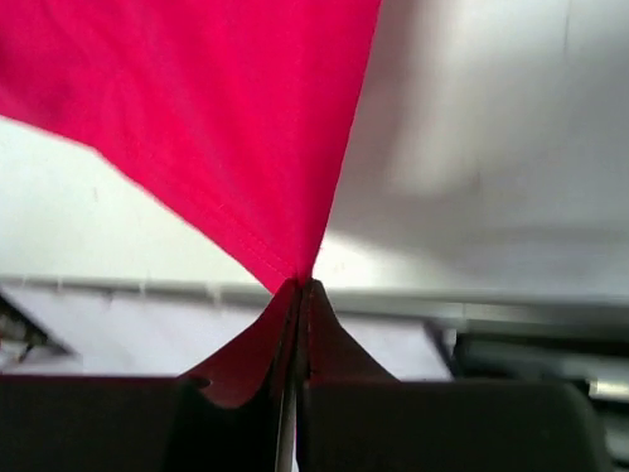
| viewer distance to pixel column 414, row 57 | 0.125 meters |
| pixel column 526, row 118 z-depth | 0.124 meters |
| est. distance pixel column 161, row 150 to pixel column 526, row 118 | 0.131 meters |
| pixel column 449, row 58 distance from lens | 0.121 meters |
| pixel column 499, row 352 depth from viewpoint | 0.194 meters |
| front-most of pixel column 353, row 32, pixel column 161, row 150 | pixel column 353, row 32 |
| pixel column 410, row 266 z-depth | 0.186 meters |
